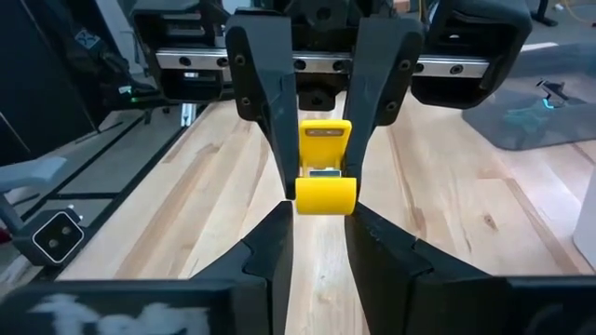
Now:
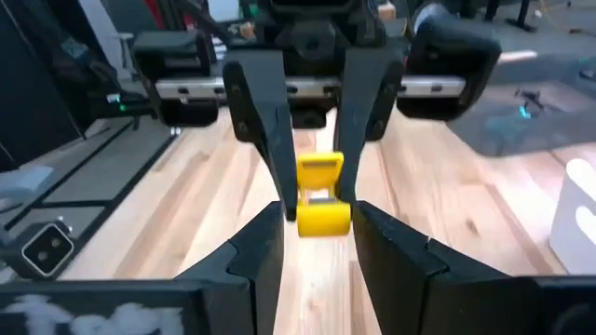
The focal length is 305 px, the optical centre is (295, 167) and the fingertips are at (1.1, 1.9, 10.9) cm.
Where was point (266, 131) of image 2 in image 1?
[269, 102]
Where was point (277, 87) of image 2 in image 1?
[282, 55]
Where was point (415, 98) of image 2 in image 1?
[433, 78]
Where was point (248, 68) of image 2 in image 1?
[252, 34]
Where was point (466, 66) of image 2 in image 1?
[489, 46]
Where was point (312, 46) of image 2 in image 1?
[323, 15]
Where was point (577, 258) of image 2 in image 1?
out of view
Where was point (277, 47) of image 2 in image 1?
[286, 15]
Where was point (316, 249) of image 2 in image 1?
[325, 241]
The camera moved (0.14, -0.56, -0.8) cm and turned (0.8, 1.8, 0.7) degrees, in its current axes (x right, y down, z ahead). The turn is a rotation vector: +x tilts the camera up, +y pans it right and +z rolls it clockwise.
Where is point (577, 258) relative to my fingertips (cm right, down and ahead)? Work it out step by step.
Match in image 1: out of view, so can't triangulate
Depth by eye ~ 24.3 cm
Right of the camera ~ 22.8 cm
Down from the camera ~ 7.4 cm
From the fingertips = (right, down, depth) - fingertips = (22.8, 7.4, 24.3) - (1.1, 1.9, 10.9) = (21.7, 5.5, 13.4) cm
Between the fingers? no
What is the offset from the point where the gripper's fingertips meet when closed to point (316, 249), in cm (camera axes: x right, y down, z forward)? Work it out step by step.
Match in image 1: (325, 241)
Lens distortion: small
Without the rotation = (325, 241) rotated by (-0.8, -1.8, -0.7) degrees = (316, 245)
Shift in y = 245 - 249 = -4 px, too small to triangulate
Depth by eye ~ 31.6 cm
Right of the camera = (x - centre x) * depth / focal length = (316 - 295) * 31.6 / 305 = 2.2 cm
Down from the camera = (y - centre y) * depth / focal length = (249 - 167) * 31.6 / 305 = 8.5 cm
From the fingertips = (right, down, depth) - fingertips = (2.2, 8.5, 31.6) - (1.1, 1.9, 10.9) = (1.1, 6.6, 20.7) cm
Between the fingers? no
